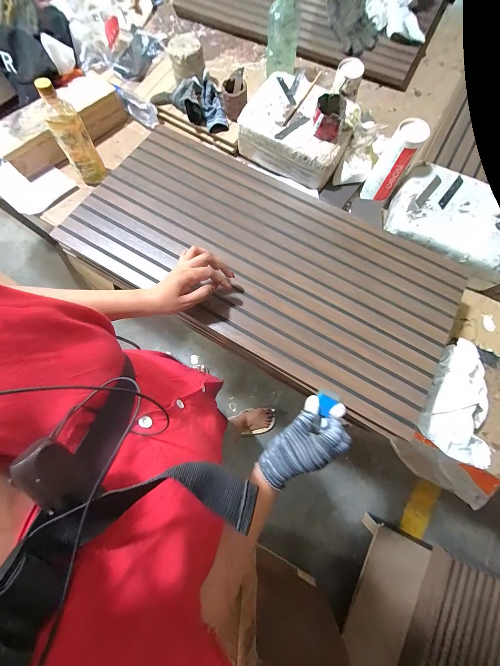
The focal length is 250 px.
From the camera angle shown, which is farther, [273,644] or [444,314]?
[273,644]

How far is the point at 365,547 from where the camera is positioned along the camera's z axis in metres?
1.171

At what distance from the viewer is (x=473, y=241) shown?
52.8cm

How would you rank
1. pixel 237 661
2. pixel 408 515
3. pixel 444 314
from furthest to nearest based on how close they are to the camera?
pixel 408 515
pixel 237 661
pixel 444 314

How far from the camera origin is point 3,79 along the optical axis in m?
0.705

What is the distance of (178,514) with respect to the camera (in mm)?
191

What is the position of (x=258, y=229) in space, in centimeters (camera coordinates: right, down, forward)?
(1.8, -21.7, 51.9)

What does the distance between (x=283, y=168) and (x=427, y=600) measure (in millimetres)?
1754

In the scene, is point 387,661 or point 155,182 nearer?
point 155,182

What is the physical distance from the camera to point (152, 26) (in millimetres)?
851

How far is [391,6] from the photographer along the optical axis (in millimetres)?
711

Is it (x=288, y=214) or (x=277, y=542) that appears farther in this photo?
(x=277, y=542)

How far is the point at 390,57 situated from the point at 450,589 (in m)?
1.964

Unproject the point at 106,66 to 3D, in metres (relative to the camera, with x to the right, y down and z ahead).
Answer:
(-0.444, -0.825, 0.764)

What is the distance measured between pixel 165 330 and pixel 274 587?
1.337 m

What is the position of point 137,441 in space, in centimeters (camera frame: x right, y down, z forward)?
(-9.7, 9.4, 21.4)

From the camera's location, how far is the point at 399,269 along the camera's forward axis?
0.502 meters

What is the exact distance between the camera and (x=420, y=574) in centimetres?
110.6

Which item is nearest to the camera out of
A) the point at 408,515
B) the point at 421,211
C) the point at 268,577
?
the point at 421,211

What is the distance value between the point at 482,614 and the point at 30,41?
2426mm

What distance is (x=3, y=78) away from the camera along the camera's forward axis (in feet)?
2.311

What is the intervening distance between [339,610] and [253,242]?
1537 mm

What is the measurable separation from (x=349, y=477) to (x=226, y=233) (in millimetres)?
1258
